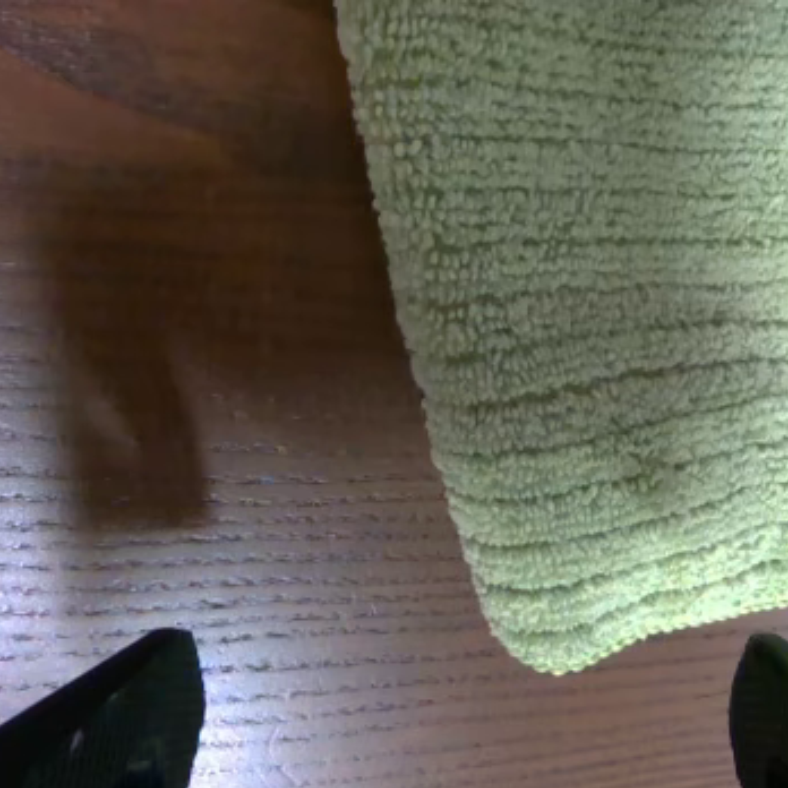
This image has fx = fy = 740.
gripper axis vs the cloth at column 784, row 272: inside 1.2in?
no
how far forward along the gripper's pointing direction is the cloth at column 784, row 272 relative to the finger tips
about 0.063m
